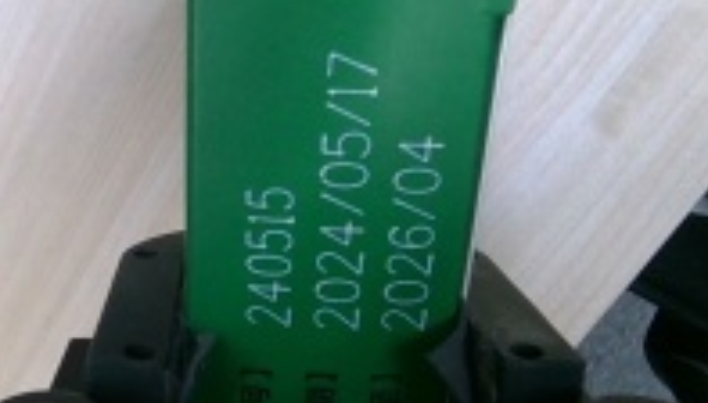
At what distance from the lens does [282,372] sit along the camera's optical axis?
0.274 ft

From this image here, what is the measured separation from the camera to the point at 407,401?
0.09 m

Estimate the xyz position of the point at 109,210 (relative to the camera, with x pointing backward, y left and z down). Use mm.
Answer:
(-240, 78, 3)

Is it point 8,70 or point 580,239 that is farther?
point 580,239

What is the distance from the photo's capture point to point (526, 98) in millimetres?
239

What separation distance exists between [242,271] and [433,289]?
0.066ft

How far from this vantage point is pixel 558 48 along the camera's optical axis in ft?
0.77

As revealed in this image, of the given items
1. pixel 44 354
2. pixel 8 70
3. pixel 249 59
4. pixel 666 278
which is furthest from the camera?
pixel 666 278

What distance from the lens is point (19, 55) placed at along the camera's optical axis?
0.23m

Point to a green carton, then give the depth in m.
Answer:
(343, 170), 0.078 m

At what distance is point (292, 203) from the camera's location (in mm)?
79

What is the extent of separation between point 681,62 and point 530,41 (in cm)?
4.3

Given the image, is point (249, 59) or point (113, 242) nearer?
point (249, 59)

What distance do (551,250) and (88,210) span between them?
0.478 feet

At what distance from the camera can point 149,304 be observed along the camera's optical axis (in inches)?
3.37

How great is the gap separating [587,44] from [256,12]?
0.593 feet

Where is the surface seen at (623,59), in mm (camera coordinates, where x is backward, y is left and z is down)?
(-238, -74, -39)

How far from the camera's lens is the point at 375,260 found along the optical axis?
82 millimetres
